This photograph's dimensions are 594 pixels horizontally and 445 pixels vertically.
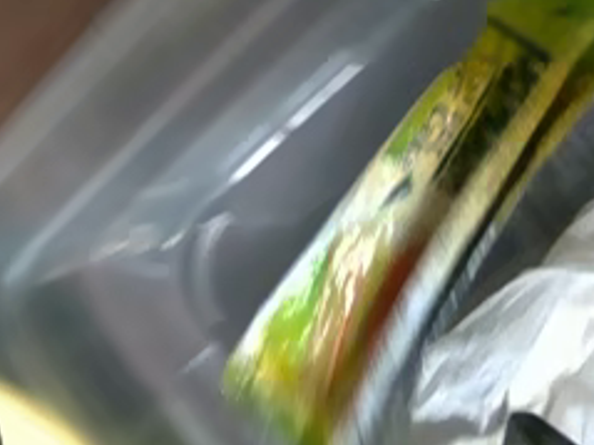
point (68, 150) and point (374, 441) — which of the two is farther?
point (68, 150)

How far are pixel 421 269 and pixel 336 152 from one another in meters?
0.048

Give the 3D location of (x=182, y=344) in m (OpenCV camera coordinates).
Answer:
(-0.035, 0.036, 0.242)

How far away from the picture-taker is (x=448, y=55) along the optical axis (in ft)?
0.698

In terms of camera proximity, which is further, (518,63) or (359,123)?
(359,123)

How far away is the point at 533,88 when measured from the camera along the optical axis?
0.602ft

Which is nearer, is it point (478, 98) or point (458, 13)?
point (478, 98)

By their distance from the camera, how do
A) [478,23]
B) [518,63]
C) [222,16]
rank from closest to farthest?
[518,63]
[478,23]
[222,16]

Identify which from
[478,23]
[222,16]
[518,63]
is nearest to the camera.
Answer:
[518,63]

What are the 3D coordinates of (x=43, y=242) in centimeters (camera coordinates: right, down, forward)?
(-8.2, 0.6, 25.7)

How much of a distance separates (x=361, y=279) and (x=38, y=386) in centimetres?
11.3

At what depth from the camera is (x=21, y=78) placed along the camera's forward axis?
25.5 cm

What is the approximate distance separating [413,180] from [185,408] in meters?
0.105

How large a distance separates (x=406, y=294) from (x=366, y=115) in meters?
0.055

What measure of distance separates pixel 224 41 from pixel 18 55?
0.240 ft

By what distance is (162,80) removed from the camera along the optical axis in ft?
0.784

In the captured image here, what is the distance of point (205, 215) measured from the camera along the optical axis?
238mm

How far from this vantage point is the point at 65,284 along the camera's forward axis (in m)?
0.255

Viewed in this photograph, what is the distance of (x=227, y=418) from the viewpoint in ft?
0.785

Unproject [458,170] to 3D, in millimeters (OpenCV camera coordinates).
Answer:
(37, -12, 187)

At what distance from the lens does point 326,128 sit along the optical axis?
0.225 meters

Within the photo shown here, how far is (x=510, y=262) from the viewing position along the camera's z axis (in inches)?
8.37

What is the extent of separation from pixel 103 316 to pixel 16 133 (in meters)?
0.067
